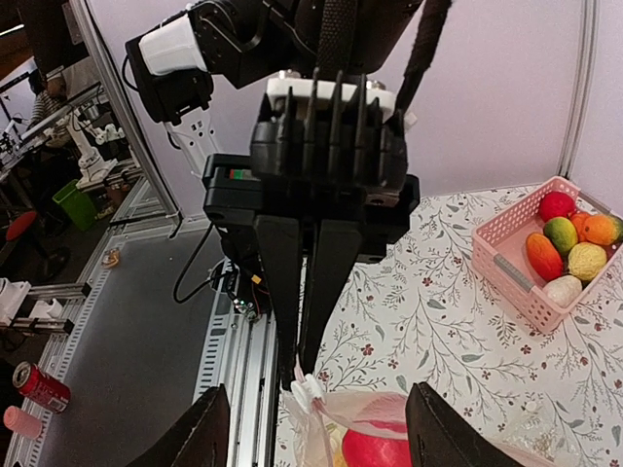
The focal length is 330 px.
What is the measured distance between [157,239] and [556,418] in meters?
0.902

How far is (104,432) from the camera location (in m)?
0.418

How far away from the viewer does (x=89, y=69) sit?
66.3cm

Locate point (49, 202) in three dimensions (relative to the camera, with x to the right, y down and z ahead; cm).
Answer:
(-263.8, -29.0, 258.4)

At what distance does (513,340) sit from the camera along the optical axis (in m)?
0.428

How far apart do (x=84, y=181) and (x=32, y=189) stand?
2.560 meters

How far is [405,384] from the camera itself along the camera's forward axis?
423 mm

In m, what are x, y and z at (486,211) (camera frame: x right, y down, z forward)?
(0.369, -0.043, 0.642)

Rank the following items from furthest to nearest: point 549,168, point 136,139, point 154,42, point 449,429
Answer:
point 549,168, point 136,139, point 154,42, point 449,429

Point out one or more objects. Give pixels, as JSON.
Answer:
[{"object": "pink slatted basket", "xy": [511, 264]}]

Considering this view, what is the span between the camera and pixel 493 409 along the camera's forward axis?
36.3 cm

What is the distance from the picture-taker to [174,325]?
1.889ft

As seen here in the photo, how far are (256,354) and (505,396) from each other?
38.6 centimetres

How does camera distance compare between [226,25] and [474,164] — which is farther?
[474,164]

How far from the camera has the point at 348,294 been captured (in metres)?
0.564

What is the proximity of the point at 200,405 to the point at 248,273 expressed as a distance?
19.04 inches

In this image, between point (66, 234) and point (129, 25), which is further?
point (66, 234)

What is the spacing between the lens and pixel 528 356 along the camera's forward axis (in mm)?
401
